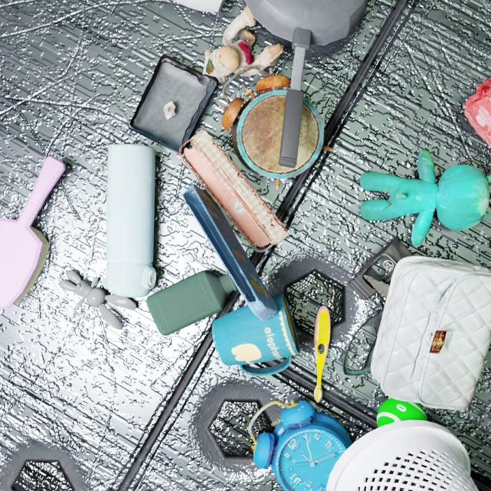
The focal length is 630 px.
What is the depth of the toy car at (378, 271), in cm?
84.8
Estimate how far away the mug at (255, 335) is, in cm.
85.0
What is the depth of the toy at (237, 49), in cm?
84.0
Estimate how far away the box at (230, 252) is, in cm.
81.8
